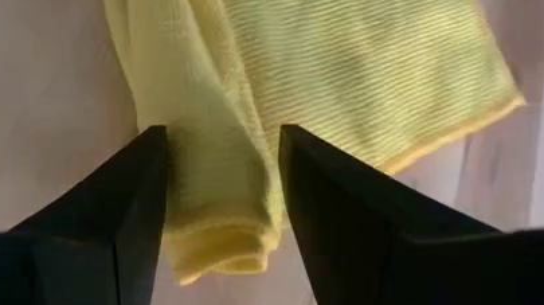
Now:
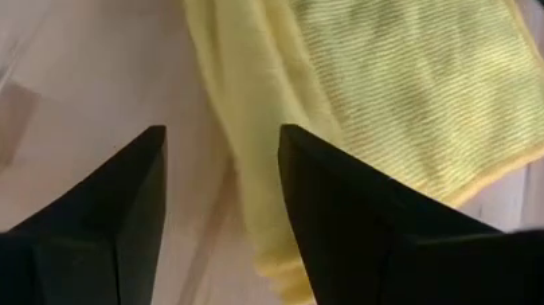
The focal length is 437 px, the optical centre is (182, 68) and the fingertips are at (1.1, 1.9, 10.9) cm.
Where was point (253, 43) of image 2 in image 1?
out of view
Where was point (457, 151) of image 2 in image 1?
[392, 119]
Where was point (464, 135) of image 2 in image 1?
[401, 103]
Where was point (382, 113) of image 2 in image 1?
[311, 77]
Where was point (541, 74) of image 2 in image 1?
[487, 43]
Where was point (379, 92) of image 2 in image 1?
[309, 54]
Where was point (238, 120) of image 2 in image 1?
[144, 77]
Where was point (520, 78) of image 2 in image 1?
[465, 46]
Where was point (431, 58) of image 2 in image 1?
[370, 22]
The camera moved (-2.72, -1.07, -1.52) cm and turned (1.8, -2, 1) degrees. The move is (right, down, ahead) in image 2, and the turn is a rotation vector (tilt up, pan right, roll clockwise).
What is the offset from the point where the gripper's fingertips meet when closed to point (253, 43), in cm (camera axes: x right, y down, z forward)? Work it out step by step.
Same point in image 1: out of view, so can't triangulate
Depth by eye ~ 15.4 cm
Right of the camera = (x - centre x) * depth / focal length = (253 - 182) * 15.4 / 437 = 2.5 cm
Down from the camera = (y - centre y) * depth / focal length = (43 - 68) * 15.4 / 437 = -0.9 cm
Offset = (right, down, depth) - fingertips = (2.5, -0.9, 15.4) - (1.1, 1.9, 10.9) = (1.4, -2.8, 4.5) cm
Between the fingers? no
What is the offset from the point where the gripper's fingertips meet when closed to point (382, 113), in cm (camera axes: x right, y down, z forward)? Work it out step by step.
Same point in image 1: (311, 77)
Lens distortion: small
Without the rotation = (311, 77) rotated by (-1.8, 2, -1) degrees = (328, 89)
Shift in x = 328 - 382 = -54 px
Pixels from centre = 328 - 182 = 146 px
Depth = (focal length * move right - pixels from centre * move ahead) / shift = (437 * (-2.72) - 146 * (-1.52)) / (-54) = (-1188.64 - (-221.92)) / (-54) = -966.72 / (-54) = 17.9 cm
Right of the camera = (x - centre x) * depth / focal length = (382 - 182) * 17.9 / 437 = 8.2 cm
Down from the camera = (y - centre y) * depth / focal length = (113 - 68) * 17.9 / 437 = 1.8 cm
Offset = (right, down, depth) - fingertips = (8.2, 1.8, 17.9) - (1.1, 1.9, 10.9) = (7.1, -0.1, 7.0) cm
Between the fingers? no
